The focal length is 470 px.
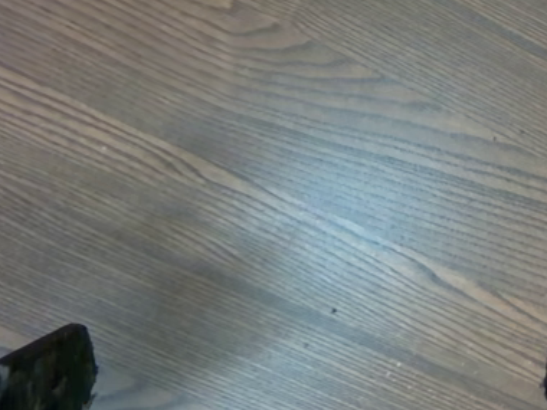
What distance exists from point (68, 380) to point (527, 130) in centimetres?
39.3

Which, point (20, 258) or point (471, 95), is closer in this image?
point (20, 258)

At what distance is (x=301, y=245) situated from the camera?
0.357 m

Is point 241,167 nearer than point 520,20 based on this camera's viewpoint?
Yes

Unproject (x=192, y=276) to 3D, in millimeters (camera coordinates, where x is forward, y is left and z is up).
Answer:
(350, 57, -52)

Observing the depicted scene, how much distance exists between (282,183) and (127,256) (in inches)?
4.85

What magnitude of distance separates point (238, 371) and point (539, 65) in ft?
1.163

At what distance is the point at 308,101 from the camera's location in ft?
1.192

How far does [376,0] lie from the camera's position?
372 mm

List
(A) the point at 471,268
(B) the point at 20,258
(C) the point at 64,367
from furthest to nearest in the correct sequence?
(A) the point at 471,268
(B) the point at 20,258
(C) the point at 64,367

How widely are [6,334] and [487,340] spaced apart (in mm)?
353

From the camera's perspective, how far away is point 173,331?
1.140 feet

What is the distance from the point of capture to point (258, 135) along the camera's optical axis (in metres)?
0.359

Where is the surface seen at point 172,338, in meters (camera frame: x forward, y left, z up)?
(0.347, 0.071, -0.095)

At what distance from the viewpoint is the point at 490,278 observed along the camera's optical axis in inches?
14.43

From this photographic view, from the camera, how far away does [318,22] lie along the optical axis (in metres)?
0.367

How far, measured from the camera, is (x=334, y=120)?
36.4 cm

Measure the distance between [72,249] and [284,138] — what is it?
17.0cm

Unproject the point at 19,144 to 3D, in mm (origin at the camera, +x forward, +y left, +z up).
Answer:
(347, 176, 43)

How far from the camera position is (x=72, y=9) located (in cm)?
35.4

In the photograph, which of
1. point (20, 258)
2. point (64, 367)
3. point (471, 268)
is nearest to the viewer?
point (64, 367)

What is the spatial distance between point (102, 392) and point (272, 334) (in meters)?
0.122
